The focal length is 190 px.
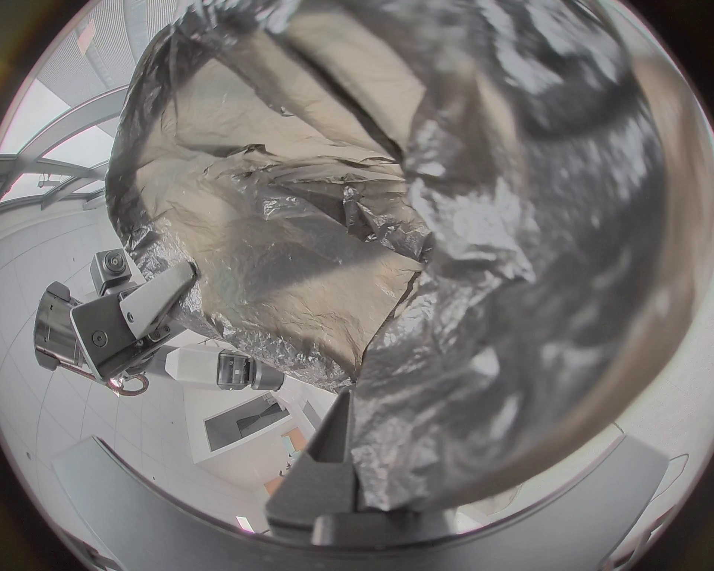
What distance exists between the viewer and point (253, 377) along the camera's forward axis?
348mm

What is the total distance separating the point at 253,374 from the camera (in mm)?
350
